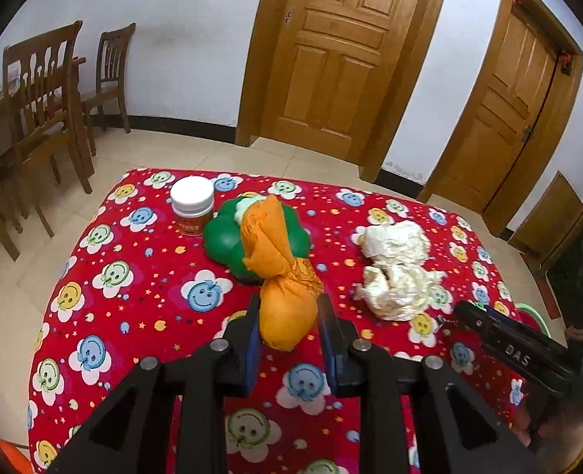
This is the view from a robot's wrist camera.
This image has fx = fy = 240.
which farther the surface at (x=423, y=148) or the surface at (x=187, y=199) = The surface at (x=423, y=148)
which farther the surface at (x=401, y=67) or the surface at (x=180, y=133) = The surface at (x=180, y=133)
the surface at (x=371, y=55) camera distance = 44 inches
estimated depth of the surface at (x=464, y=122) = 42 inches
